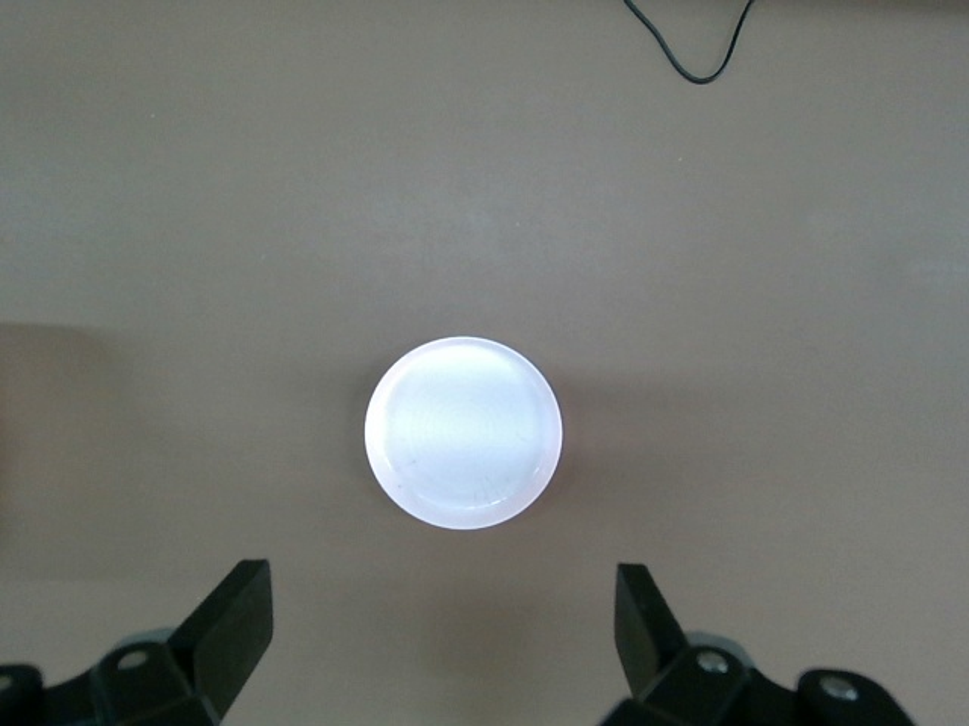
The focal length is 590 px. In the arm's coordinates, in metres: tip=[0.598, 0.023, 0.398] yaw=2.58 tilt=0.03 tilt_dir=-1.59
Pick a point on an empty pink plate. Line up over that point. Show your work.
Empty pink plate: at (465, 430)
Where the gripper would land: (479, 390)
Offset right in the image ≈ -0.014 m
Offset up in the image ≈ -0.038 m
Image right, in the arm's axes = (cos(yaw), sin(yaw)) = (cos(2.58), sin(2.58)) = (-0.846, 0.533)
Image up, in the arm's axes = (-sin(yaw), cos(yaw)) = (-0.533, -0.846)
Move = offset right × image right + offset up × image up = -0.014 × (-0.846, 0.533) + (-0.038) × (-0.533, -0.846) = (0.032, 0.025) m
Target = tip + move = (0.598, 0.023) + (0.032, 0.025) = (0.630, 0.048) m
Distance to move = √(0.032² + 0.025²) = 0.041 m
Lined up before the move (within 0.02 m)? 0.041 ≥ 0.02, so no
